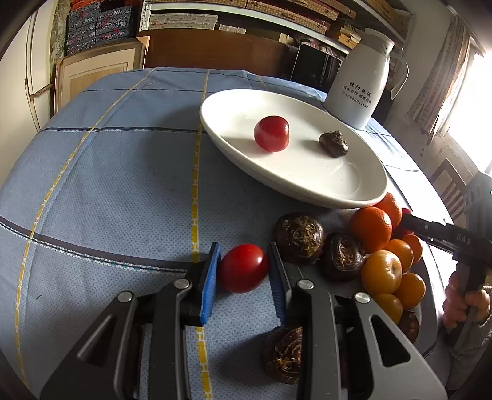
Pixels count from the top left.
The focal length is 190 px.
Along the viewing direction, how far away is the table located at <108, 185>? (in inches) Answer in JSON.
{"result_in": 5.5}
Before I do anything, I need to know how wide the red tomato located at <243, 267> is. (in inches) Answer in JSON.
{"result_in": 1.3}
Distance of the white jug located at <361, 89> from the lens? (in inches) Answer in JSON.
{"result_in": 13.3}
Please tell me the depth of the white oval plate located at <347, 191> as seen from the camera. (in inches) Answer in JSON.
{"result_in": 7.6}
